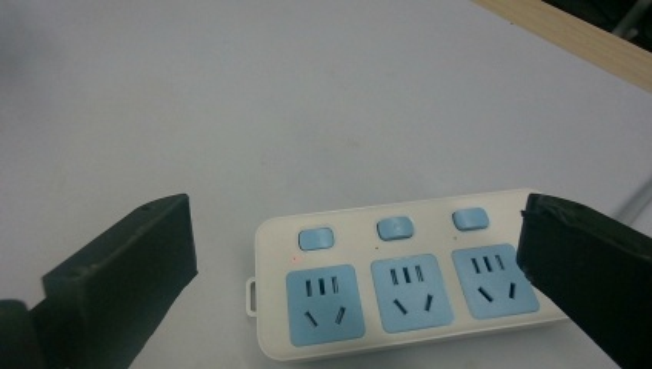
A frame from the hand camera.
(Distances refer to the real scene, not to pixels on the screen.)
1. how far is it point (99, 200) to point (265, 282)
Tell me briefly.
Looks like 13.8 cm.
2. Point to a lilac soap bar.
This photo doesn't show any lilac soap bar.
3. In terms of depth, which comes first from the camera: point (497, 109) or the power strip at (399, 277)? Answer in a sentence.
The power strip at (399, 277) is closest.
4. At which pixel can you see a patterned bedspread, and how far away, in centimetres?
I don't see a patterned bedspread.
